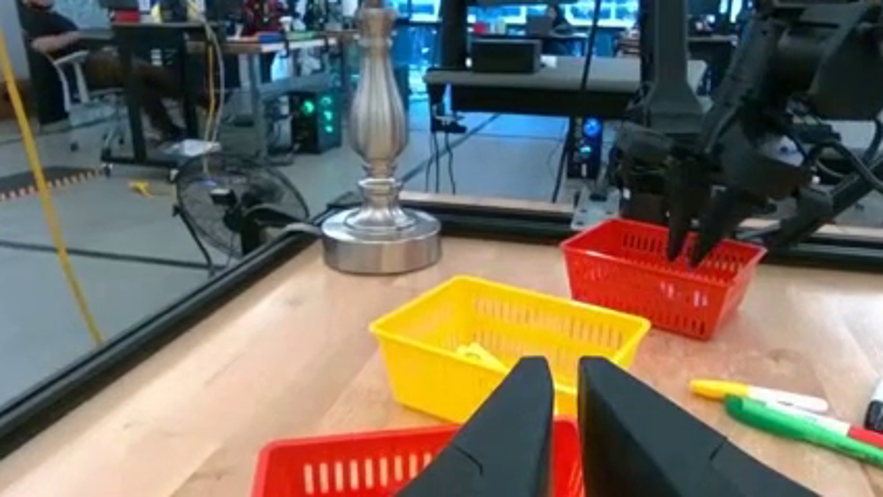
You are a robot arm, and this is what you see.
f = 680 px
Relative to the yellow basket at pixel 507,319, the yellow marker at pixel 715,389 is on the right in the image.
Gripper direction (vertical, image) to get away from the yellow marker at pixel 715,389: up.
